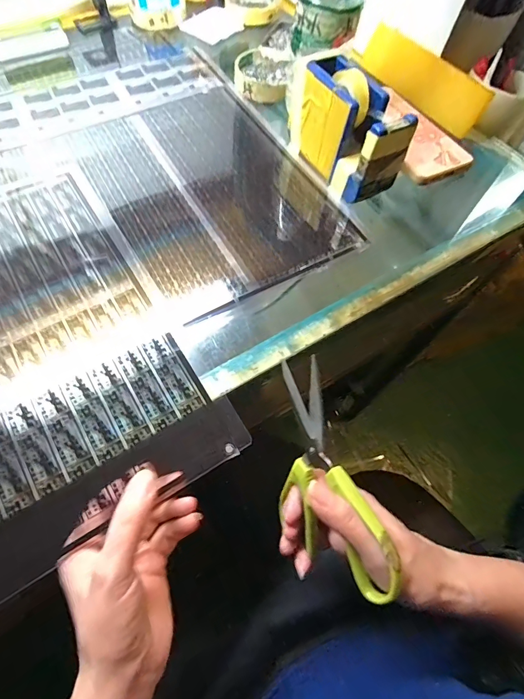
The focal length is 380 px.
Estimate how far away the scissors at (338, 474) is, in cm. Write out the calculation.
Edges: (282, 360), (384, 605)
Actual size parallel to the image plane: about 19.1 cm
Size in pixels = sqrt((384 - 282)^2 + (605 - 360)^2) = 265 px
Depth = focal length * actual size / size in pixels = 380 * 19.1 / 265 = 27.4 cm
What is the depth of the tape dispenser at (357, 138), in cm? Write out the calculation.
Edges: (345, 56), (346, 203)
Actual size parallel to the image plane: about 14.6 cm
Size in pixels = sqrt((346 - 345)^2 + (203 - 56)^2) = 147 px
Depth = focal length * actual size / size in pixels = 380 * 14.6 / 147 = 37.7 cm
